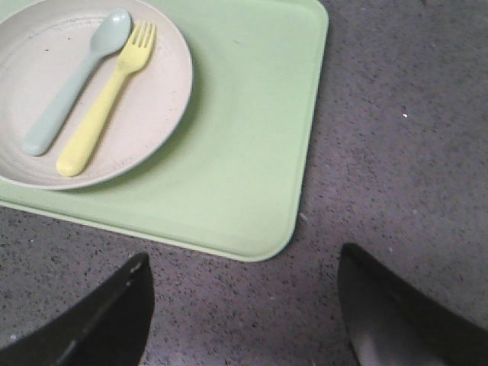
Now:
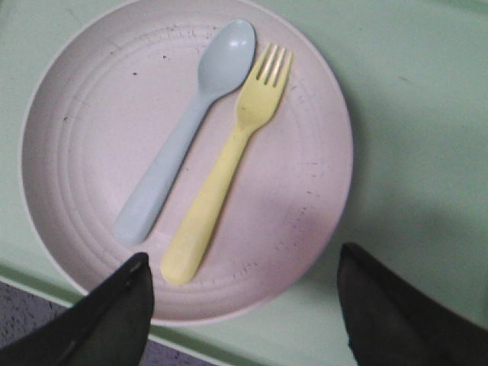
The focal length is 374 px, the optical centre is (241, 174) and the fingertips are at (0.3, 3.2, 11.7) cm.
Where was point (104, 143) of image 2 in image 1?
[20, 94]
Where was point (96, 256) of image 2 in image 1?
[7, 164]
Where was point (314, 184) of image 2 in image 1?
[174, 103]
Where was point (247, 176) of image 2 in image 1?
[126, 105]
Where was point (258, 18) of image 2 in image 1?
[132, 6]
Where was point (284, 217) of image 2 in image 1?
[152, 127]
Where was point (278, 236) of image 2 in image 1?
[148, 139]
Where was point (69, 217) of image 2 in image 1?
out of view
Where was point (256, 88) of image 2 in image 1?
[132, 49]
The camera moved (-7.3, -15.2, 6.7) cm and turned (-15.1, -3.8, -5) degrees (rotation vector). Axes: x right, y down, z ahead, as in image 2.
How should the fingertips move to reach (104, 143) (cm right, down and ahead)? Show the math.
Match in image 1: (20, 94)
Lens distortion: small
Corrected for the turn = (20, 94) rotated by (15.1, 3.8, 5) degrees = (44, -33)
Disparity in y = -33 − 143 = -176 px
Pixels from centre = -33 − 174 = -207 px
Depth = (focal length × move down − pixels from centre × move ahead) ÷ disparity = (374 × (-15.2) − (-207) × 6.7) ÷ (-176) = (-5684.8 − (-1386.9)) ÷ (-176) = -4297.9 ÷ (-176) = 24.4 cm
Right of the camera = (x − centre x) × depth ÷ focal length = (104 − 241) × 24.4 ÷ 374 = -8.9 cm
Down from the camera = (y − centre y) × depth ÷ focal length = (143 − 174) × 24.4 ÷ 374 = -2.0 cm
Offset = (right, down, depth) − fingertips = (-8.9, -2.0, 24.4) − (0.3, 3.2, 11.7) = (-9.2, -5.2, 12.7) cm
Between the fingers? no
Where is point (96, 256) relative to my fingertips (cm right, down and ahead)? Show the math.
Match in image 1: (7, 164)
Lens distortion: small
Corrected for the turn = (7, 164) rotated by (15.1, 3.8, 5) degrees = (36, 45)
Disparity in y = 45 − 256 = -211 px
Pixels from centre = 45 − 174 = -129 px
Depth = (focal length × move down − pixels from centre × move ahead) ÷ disparity = (374 × (-15.2) − (-129) × 6.7) ÷ (-211) = (-5684.8 − (-864.3)) ÷ (-211) = -4820.5 ÷ (-211) = 22.8 cm
Right of the camera = (x − centre x) × depth ÷ focal length = (96 − 241) × 22.8 ÷ 374 = -8.8 cm
Down from the camera = (y − centre y) × depth ÷ focal length = (256 − 174) × 22.8 ÷ 374 = 5.0 cm
Offset = (right, down, depth) − fingertips = (-8.8, 5.0, 22.8) − (0.3, 3.2, 11.7) = (-9.1, 1.8, 11.1) cm
Between the fingers? no
